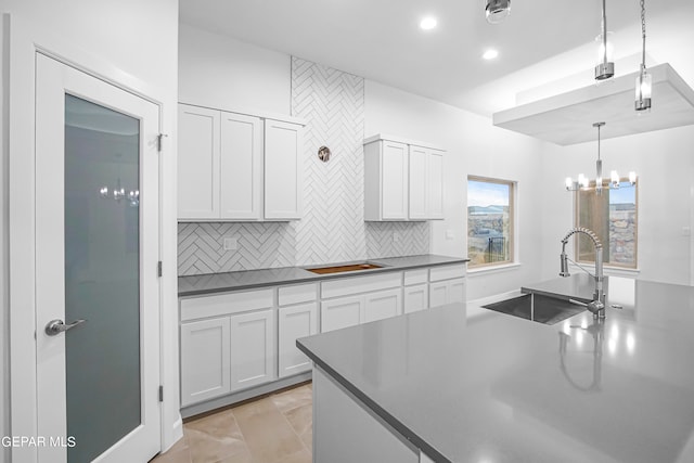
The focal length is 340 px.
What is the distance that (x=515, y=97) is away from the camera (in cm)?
449

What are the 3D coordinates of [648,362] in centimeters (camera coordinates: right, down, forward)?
(102, 44, 113)

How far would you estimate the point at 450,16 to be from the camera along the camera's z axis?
2744 mm

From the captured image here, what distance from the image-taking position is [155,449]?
6.61 feet

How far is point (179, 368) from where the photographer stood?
2314 millimetres

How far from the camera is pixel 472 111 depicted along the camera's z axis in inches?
198

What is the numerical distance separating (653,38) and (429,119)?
228 centimetres

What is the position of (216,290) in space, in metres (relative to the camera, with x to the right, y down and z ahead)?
(-0.93, 0.42, 2.39)

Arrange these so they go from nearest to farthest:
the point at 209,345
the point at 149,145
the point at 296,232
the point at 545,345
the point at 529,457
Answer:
the point at 529,457, the point at 545,345, the point at 149,145, the point at 209,345, the point at 296,232

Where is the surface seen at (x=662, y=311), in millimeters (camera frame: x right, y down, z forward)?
(1705, 434, 1813)

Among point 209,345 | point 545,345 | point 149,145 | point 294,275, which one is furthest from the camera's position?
point 294,275

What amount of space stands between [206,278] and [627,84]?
344cm

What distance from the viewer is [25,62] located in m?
1.32

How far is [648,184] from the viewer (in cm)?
483

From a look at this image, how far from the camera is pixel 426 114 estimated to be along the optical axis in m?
4.57

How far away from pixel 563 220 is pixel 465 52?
3.96 m

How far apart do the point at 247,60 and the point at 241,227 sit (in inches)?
62.2

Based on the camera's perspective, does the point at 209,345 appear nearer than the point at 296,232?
Yes

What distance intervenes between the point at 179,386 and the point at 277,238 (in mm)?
1502

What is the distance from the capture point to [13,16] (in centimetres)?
127

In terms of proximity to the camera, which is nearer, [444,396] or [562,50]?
[444,396]

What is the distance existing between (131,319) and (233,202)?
118cm

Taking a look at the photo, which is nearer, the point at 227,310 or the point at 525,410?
the point at 525,410
